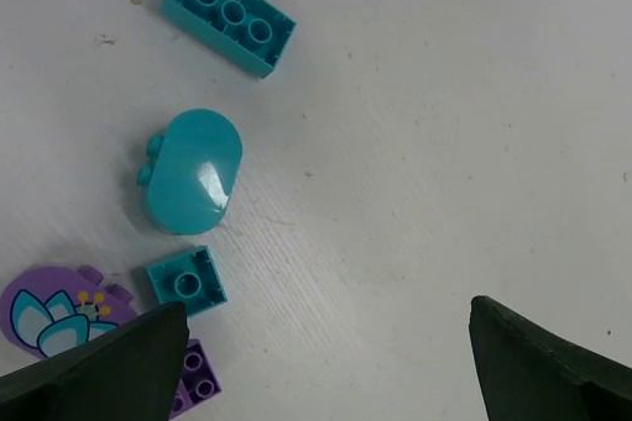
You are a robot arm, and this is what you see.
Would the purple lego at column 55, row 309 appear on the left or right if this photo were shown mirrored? Right
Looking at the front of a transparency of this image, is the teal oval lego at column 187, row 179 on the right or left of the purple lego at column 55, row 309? Right
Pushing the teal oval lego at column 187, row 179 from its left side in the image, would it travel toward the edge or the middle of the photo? The middle
